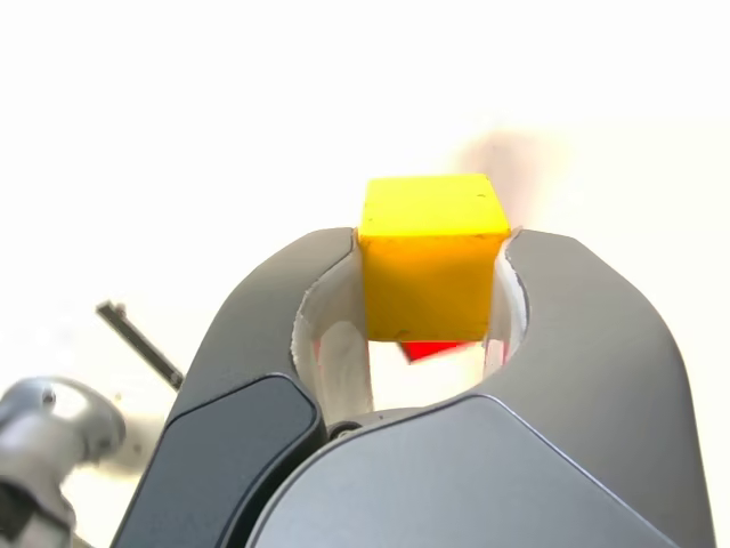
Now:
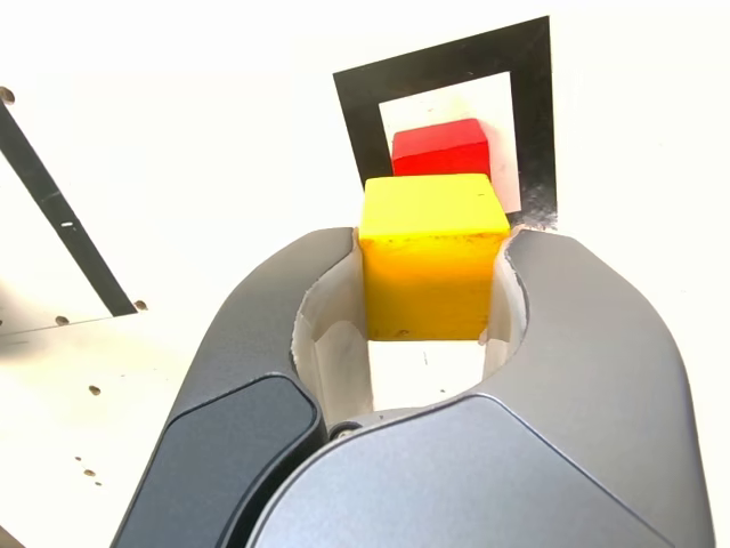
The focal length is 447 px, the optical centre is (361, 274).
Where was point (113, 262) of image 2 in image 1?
hidden
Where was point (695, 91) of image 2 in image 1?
[615, 204]
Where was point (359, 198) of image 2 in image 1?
hidden
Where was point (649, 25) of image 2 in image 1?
[561, 171]
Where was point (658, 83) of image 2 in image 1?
[584, 204]
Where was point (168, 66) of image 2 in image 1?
[222, 267]
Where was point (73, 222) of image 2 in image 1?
[178, 374]
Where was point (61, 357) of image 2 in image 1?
hidden
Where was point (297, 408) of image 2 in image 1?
on the gripper
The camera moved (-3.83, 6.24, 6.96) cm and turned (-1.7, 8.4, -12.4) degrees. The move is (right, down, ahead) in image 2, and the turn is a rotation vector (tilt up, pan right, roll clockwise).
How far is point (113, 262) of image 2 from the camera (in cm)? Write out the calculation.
In image 1: hidden, so can't triangulate
Depth by eye ≈ 27.8 cm
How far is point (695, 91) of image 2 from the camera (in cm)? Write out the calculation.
In image 1: (615, 204)
Lens distortion: small
With the camera's turn undone = (615, 204) rotated by (1.7, -8.4, 12.4) degrees = (545, 242)
Shift in y = 242 − 91 = 151 px
Pixels from centre = 242 − 274 = -32 px
Depth = (focal length × move down − pixels from centre × move ahead) / shift = (447 × 6.24 − (-32) × 6.96) / 151 = (2789.28 − (-222.72)) / 151 = 3012 / 151 = 19.9 cm
